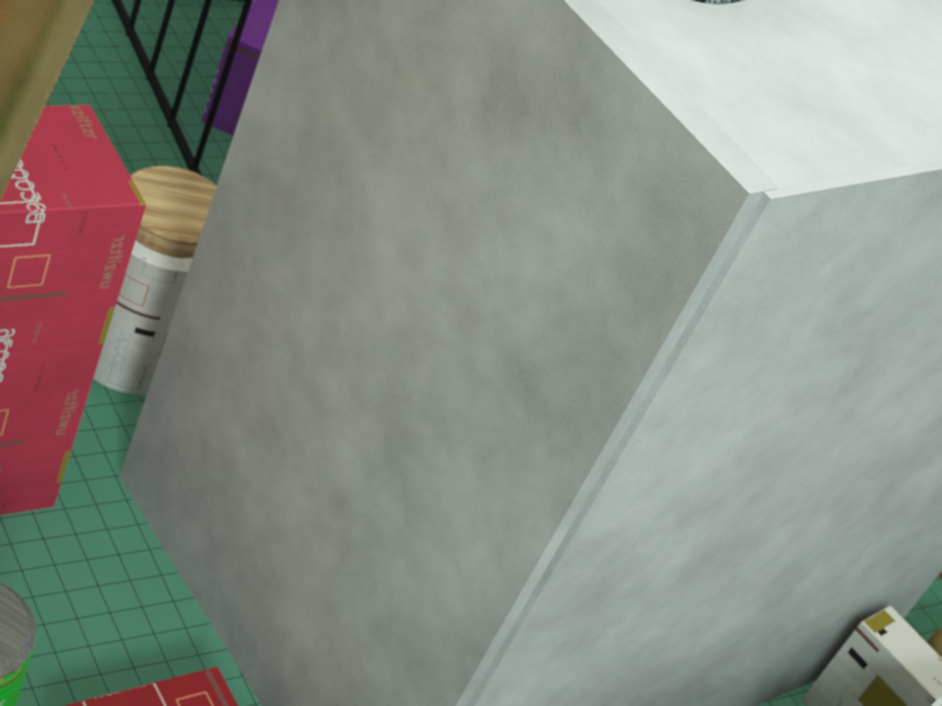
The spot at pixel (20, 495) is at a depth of 93 cm.
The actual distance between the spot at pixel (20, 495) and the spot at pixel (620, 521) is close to 35 cm.
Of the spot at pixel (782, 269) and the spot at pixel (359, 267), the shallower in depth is the spot at pixel (782, 269).
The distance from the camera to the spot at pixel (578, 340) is 67 cm.
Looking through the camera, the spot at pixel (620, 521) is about 72 cm away.
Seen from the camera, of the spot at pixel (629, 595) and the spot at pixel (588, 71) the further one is the spot at pixel (629, 595).
